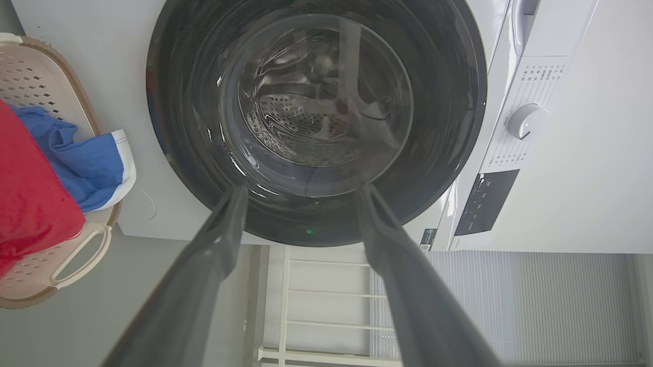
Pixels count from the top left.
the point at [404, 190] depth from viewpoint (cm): 48.7
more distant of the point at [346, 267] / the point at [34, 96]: point at [346, 267]
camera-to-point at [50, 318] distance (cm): 47.8
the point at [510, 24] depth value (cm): 37.1
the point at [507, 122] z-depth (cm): 45.8
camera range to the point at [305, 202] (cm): 53.5
